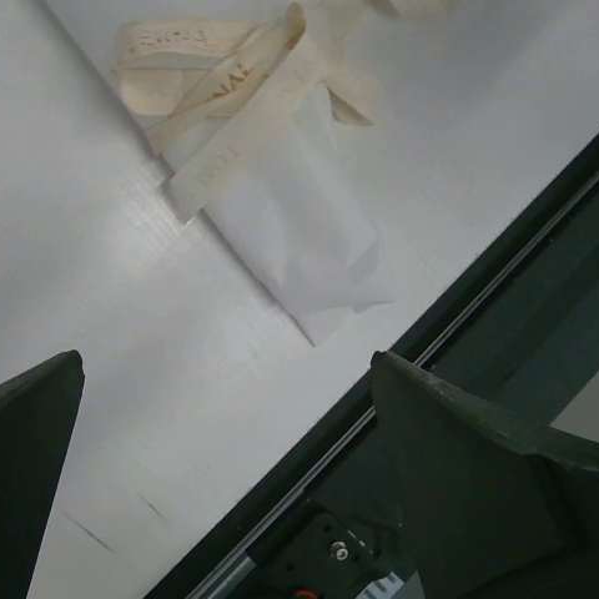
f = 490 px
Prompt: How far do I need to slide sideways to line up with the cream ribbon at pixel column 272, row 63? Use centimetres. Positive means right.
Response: 2.4

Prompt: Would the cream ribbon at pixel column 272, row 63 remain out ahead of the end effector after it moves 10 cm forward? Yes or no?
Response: yes

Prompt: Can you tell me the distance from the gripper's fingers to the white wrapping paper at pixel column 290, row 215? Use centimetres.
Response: 17.7

